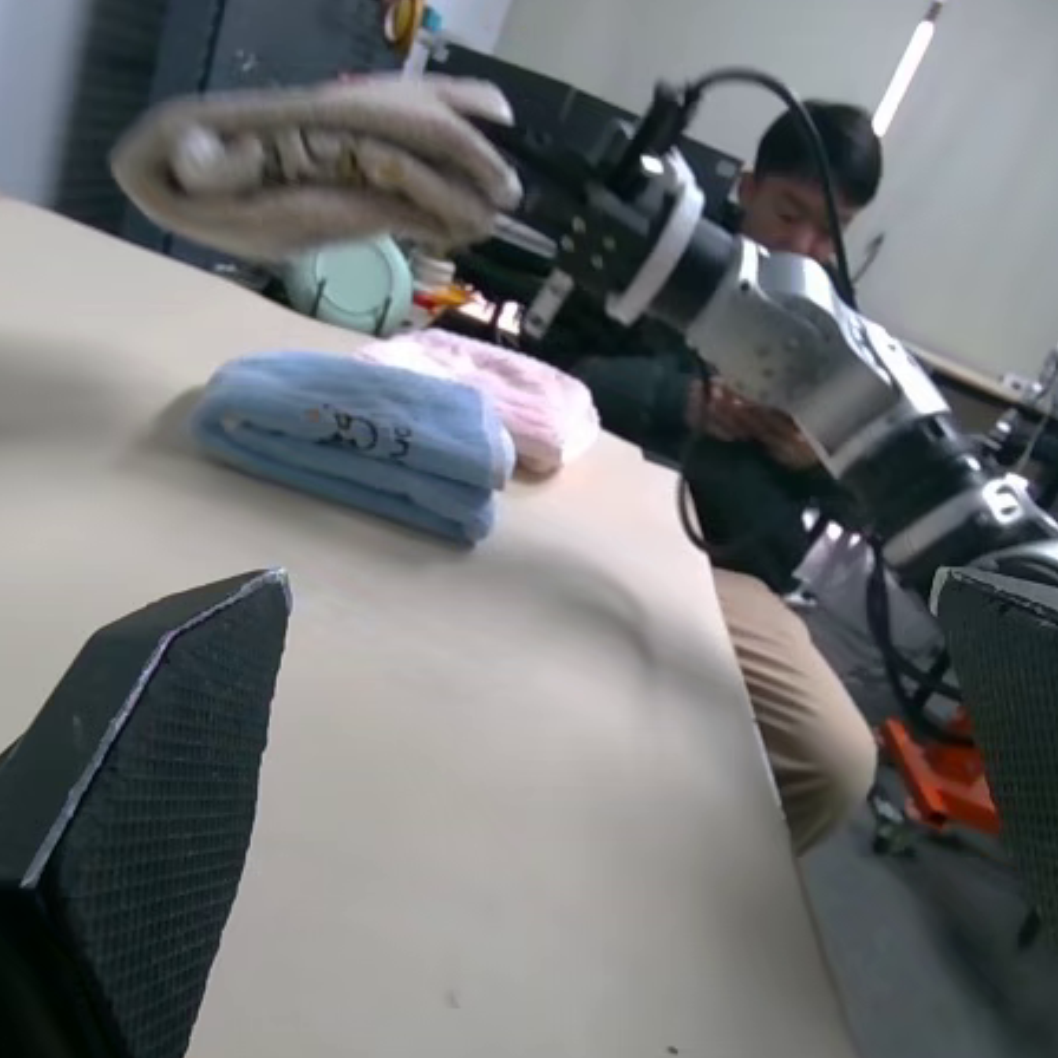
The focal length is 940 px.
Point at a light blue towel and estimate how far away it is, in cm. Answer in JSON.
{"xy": [409, 447], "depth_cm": 46.8}
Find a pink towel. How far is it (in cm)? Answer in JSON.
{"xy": [544, 405], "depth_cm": 64.8}
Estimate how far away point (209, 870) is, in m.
0.079
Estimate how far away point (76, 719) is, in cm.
6.6
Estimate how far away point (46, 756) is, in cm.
6.3
